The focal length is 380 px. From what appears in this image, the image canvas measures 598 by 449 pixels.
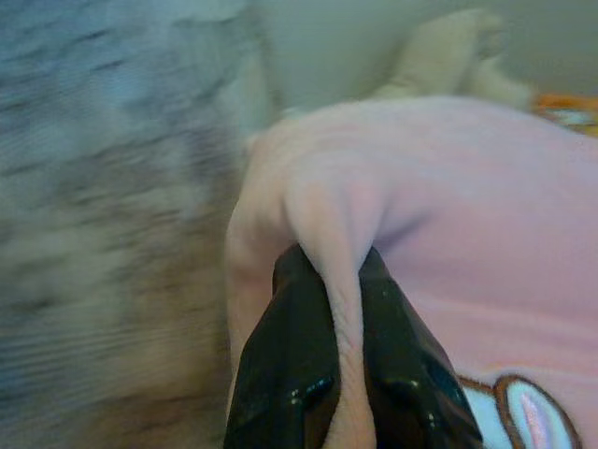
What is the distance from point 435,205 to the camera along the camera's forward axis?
11.3 centimetres

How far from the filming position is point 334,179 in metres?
0.084

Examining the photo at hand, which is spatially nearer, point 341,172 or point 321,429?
point 321,429

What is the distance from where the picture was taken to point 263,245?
3.73 inches

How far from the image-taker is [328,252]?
0.235ft

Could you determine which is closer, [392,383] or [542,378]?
[392,383]

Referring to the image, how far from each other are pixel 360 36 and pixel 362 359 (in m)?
0.963

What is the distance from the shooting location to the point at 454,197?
11.9 centimetres

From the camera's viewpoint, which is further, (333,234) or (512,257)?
(512,257)

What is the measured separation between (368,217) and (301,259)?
0.019 m

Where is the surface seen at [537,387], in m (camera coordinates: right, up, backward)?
(0.061, -0.041, -0.097)

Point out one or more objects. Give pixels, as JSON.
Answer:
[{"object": "cloth", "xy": [524, 412]}]

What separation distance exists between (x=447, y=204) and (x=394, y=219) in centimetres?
2.6

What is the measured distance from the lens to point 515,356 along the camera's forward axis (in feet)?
0.331

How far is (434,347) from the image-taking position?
6.2cm

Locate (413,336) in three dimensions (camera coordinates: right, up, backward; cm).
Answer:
(1.8, -1.8, -6.2)

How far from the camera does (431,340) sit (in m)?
0.064
